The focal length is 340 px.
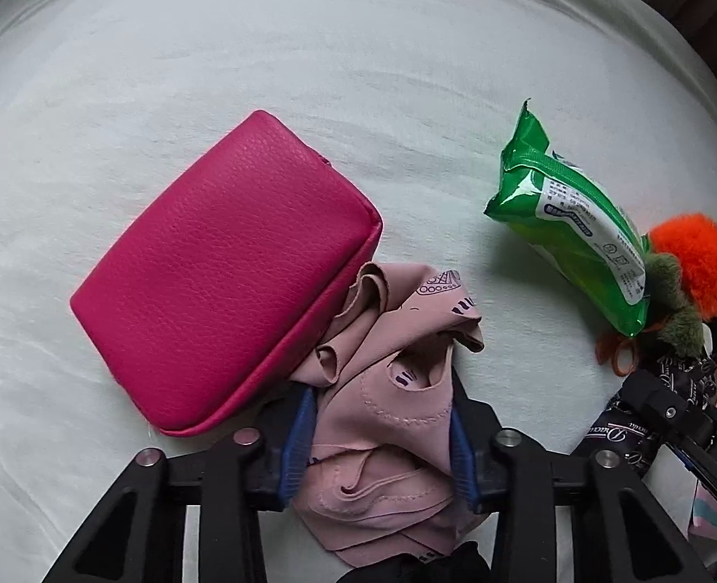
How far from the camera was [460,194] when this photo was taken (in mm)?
128

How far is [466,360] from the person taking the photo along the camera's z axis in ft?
0.379

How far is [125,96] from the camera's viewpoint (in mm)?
118

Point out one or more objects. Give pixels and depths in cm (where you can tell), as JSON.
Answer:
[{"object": "magenta pouch", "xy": [223, 297], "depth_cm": 7.6}, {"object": "pale green bed sheet", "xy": [268, 49], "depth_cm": 13.2}, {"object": "green wipes pack", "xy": [572, 220], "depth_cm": 9.8}, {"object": "pompom", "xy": [693, 258]}, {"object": "crumpled pink cloth", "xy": [394, 402], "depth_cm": 8.7}]

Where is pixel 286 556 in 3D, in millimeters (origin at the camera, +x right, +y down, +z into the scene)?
(-28, 97, 95)

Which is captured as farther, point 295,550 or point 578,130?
point 578,130

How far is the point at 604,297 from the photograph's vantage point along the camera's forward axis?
115mm

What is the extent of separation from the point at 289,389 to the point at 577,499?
0.085 meters

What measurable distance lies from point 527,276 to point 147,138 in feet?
0.560

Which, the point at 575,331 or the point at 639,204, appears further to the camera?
the point at 639,204

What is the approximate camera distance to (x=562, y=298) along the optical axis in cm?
12.6

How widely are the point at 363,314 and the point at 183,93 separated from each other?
0.130 meters

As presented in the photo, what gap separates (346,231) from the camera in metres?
0.085

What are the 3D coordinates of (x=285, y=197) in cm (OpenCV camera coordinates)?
(-1.8, -2.3, 8.2)

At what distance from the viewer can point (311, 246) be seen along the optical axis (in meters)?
0.082

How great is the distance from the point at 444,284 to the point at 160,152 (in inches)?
4.81

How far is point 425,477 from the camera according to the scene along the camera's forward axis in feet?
0.296

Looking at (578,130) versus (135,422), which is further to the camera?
(578,130)
